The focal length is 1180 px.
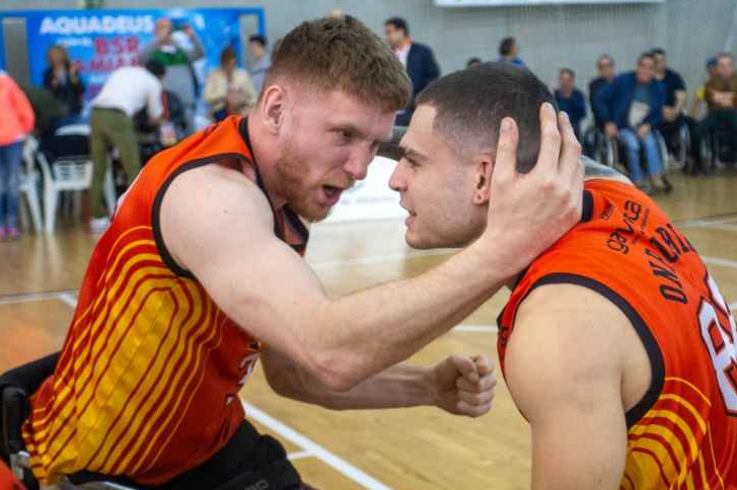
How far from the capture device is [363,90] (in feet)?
7.17

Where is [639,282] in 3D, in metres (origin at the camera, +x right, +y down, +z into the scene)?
(0.39, 0.06, 1.71)

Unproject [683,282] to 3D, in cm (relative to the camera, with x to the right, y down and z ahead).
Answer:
(49, 6, 181)

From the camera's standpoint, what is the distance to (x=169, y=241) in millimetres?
2041

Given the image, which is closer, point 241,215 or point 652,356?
point 652,356

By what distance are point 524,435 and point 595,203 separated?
290 centimetres

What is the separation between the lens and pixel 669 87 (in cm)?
1413

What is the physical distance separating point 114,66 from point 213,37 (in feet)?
4.49

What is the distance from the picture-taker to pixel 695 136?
47.5 ft

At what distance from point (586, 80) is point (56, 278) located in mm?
11345

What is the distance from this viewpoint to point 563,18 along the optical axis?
17.6 meters

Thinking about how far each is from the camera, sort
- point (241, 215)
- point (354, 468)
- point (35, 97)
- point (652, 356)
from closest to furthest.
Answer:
1. point (652, 356)
2. point (241, 215)
3. point (354, 468)
4. point (35, 97)

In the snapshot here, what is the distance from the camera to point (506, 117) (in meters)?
1.80

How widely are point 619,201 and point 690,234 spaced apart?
7782mm

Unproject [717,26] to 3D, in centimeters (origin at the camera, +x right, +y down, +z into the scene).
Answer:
(572, -359, 1914)

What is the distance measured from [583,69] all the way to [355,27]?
16.3m

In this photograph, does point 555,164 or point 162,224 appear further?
point 162,224

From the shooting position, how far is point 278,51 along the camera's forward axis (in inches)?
89.8

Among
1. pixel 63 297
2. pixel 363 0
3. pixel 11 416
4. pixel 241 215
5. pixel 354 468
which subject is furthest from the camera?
pixel 363 0

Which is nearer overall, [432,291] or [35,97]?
[432,291]

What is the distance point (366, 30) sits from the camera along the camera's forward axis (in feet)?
7.38

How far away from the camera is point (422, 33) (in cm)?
1711

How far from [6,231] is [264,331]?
9832mm
